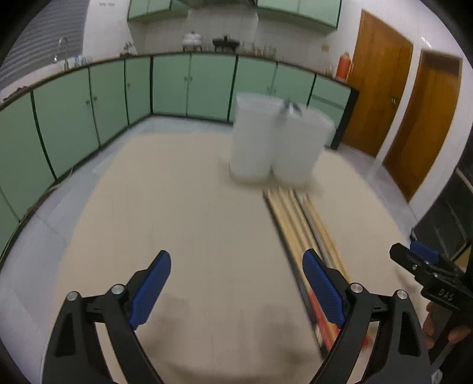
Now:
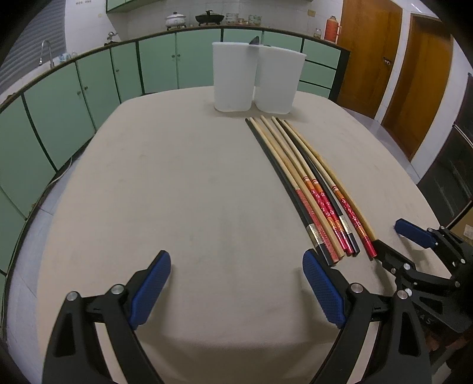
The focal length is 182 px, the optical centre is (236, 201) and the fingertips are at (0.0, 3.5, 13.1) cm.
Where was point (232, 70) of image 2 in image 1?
[255, 139]
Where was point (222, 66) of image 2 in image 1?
[245, 132]
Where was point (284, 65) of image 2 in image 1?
[307, 136]
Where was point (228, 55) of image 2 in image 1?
[254, 121]
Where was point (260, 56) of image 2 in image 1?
[286, 127]
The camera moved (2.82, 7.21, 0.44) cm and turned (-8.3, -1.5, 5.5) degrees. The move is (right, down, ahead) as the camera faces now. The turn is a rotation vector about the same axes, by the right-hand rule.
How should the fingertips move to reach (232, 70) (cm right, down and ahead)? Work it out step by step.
In image 1: (255, 139)
Lens distortion: too large to triangulate
Depth ~ 21.8 cm
Right of the camera ~ -0.6 cm
Down from the camera ~ -19.4 cm
Offset = (right, down, depth) - fingertips = (-0.6, -19.4, 21.8) - (0.0, 3.5, 13.1) = (-0.6, -22.9, 8.7) cm
Between the fingers? no
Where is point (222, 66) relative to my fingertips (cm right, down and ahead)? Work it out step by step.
In image 1: (245, 132)
Lens distortion: too large to triangulate
Depth ~ 21.2 cm
Right of the camera ~ -2.1 cm
Down from the camera ~ -19.9 cm
Offset = (right, down, depth) - fingertips = (-2.1, -19.9, 21.2) - (0.0, 3.5, 13.1) = (-2.1, -23.4, 8.1) cm
Between the fingers? no
